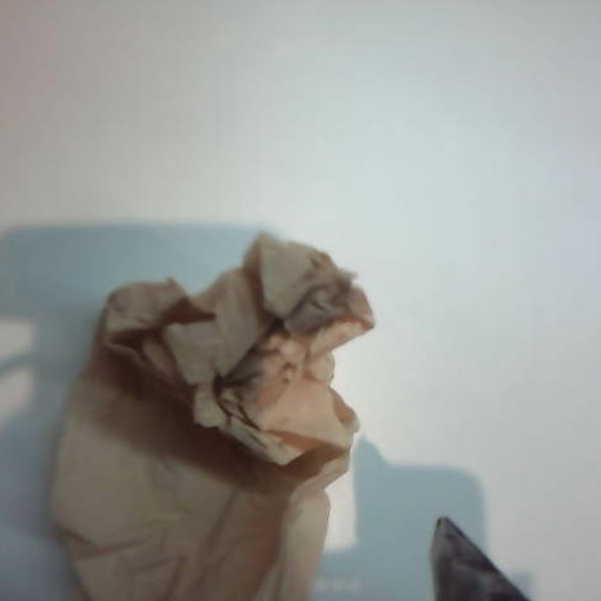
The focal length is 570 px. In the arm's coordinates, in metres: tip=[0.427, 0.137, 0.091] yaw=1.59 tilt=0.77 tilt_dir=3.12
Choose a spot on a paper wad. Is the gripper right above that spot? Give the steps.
Paper wad: at (178, 431)
Spot straight below the gripper: (220, 491)
Gap right in the picture ~ -0.011 m
Gap up in the picture ~ 0.014 m
Picture right, in the arm's axes = (cos(yaw), sin(yaw)) = (cos(1.59), sin(1.59)) = (-0.019, 1.000)
Picture up, in the arm's axes = (-sin(yaw), cos(yaw)) = (-1.000, -0.019)
Move = gap right * picture right + gap up * picture up = -0.011 * (-0.019, 1.000) + 0.014 * (-1.000, -0.019) = (-0.014, -0.011) m
New position = tip + move = (0.427, 0.137) + (-0.014, -0.011) = (0.413, 0.126) m
Length of the move = sqrt((-0.014)**2 + (-0.011)**2) = 0.018 m
Lined up (within 0.02 m)? 0.018 < 0.02, so yes
